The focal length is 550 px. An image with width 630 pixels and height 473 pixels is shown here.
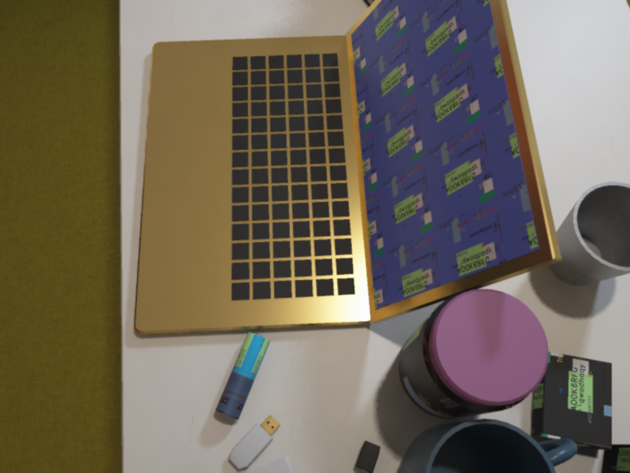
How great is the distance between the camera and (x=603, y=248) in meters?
0.516

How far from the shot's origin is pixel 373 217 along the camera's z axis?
505 mm

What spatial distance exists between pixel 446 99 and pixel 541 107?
0.646ft

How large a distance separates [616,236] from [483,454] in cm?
22.7

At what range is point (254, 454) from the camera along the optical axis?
1.486 ft

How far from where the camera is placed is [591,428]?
1.471 feet

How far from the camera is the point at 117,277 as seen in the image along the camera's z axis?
1351mm

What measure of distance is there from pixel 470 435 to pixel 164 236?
1.054 feet

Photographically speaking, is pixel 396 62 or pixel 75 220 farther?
pixel 75 220

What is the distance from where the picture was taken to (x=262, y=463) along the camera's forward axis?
18.10 inches

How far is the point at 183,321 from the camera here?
48.9 centimetres

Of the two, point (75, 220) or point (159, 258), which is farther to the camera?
point (75, 220)

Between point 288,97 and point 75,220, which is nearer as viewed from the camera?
point 288,97

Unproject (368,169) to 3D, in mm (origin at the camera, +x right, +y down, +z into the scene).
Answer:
(51, -63, 523)

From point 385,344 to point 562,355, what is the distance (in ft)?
0.488

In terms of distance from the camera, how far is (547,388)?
459 millimetres

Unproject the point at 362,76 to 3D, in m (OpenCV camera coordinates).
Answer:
(0.048, -0.160, 0.555)
